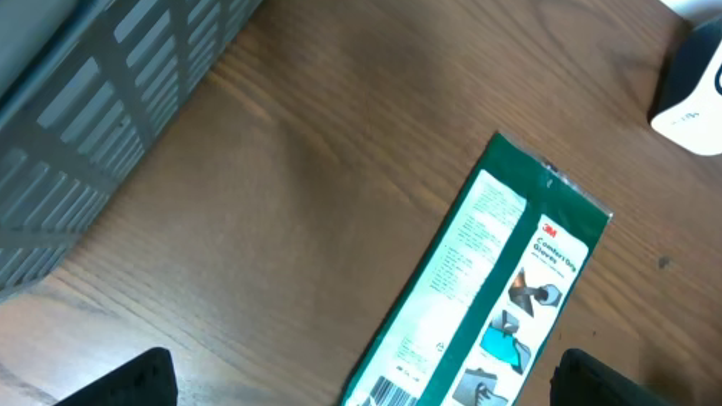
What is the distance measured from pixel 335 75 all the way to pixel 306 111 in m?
0.04

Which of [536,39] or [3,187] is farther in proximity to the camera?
[536,39]

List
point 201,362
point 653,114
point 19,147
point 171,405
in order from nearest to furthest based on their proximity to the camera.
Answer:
1. point 171,405
2. point 19,147
3. point 201,362
4. point 653,114

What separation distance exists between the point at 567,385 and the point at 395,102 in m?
0.34

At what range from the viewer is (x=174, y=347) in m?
0.34

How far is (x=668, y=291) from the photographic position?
461mm

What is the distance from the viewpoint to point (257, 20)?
385 millimetres

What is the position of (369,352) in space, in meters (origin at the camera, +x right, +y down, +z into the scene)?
(0.007, 0.120, 0.373)

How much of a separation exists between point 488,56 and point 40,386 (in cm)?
44.6

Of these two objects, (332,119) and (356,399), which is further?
(332,119)

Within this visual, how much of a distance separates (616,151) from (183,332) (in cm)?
43.4

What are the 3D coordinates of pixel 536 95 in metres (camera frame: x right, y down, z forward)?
(0.169, -0.104, 0.449)

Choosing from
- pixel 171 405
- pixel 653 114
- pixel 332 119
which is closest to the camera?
pixel 171 405

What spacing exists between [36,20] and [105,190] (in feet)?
0.70

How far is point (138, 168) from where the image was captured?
347 mm

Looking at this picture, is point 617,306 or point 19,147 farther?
point 617,306

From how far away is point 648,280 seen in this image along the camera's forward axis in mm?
457

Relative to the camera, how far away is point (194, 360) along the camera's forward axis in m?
0.34

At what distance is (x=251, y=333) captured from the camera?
35.3 centimetres

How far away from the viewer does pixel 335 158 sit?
1.272ft

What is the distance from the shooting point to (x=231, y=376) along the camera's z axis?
345mm

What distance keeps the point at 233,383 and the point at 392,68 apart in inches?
11.39

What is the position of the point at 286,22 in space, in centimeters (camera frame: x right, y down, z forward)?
(-6.2, -15.1, 39.2)
